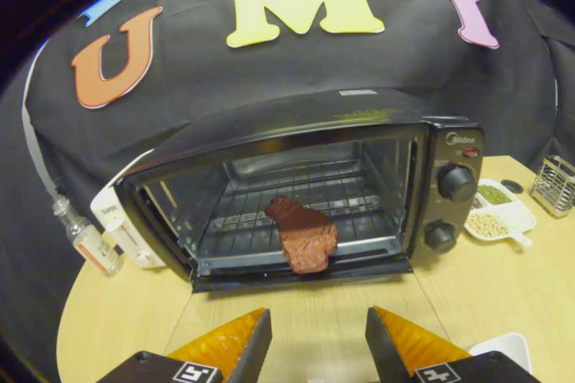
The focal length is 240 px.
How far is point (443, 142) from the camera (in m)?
0.154
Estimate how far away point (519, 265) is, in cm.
23.6
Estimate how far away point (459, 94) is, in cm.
45.5
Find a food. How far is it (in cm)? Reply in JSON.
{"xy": [303, 234], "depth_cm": 24.1}
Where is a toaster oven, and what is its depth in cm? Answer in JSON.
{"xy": [316, 194], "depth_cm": 35.4}
